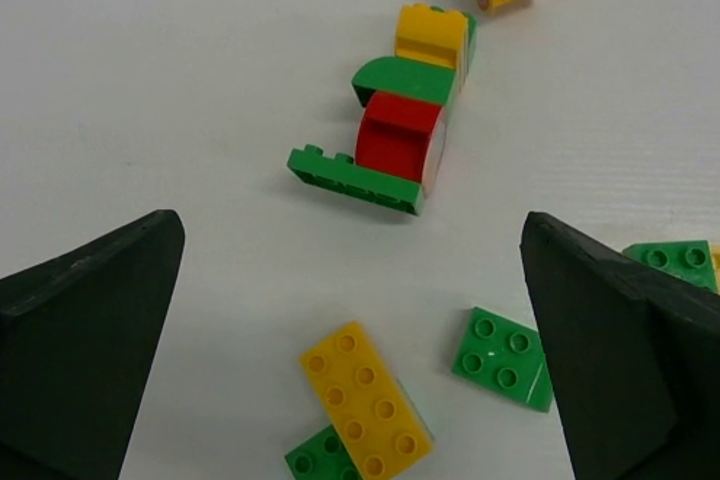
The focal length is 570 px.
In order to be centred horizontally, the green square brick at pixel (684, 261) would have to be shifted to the left.
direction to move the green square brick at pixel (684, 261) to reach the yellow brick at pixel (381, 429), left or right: left
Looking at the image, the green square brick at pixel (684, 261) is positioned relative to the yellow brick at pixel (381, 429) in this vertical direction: up.
